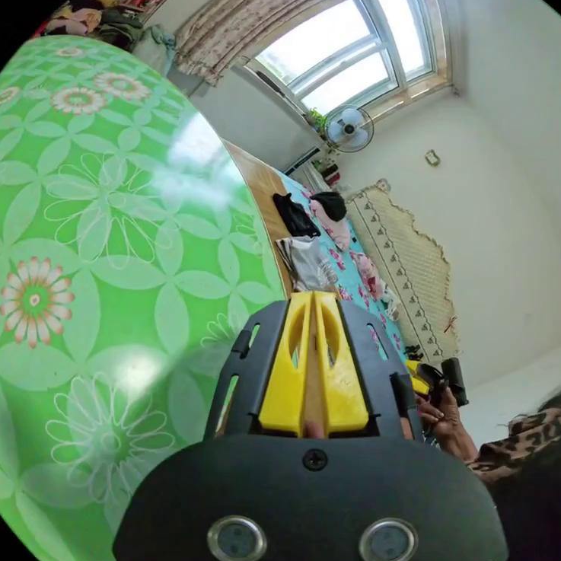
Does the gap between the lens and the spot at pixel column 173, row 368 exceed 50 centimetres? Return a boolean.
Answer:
false
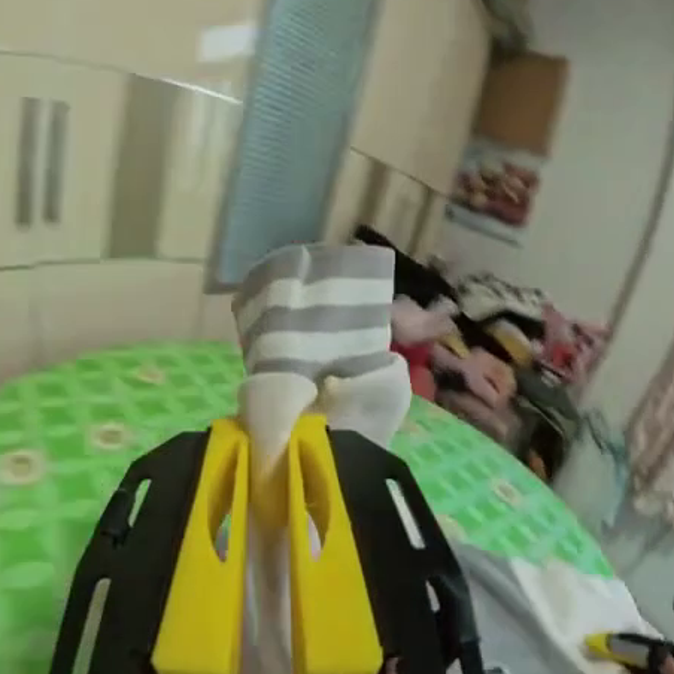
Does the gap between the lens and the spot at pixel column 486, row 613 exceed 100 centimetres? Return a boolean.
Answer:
false
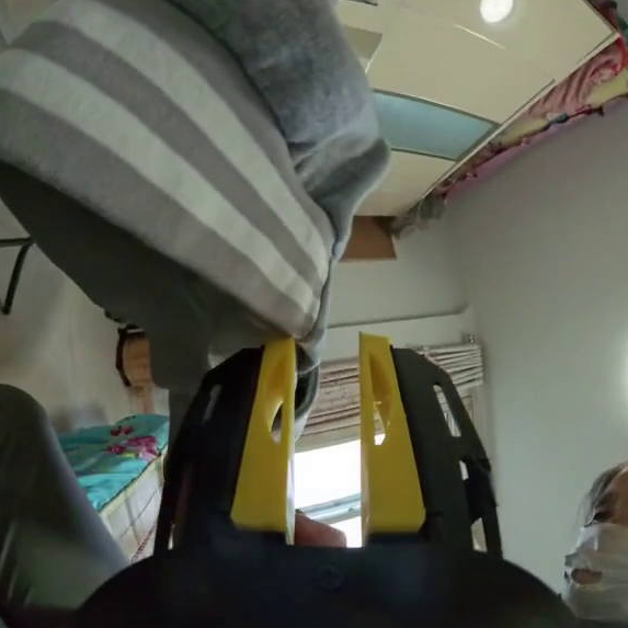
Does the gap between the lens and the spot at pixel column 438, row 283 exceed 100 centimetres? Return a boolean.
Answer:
true
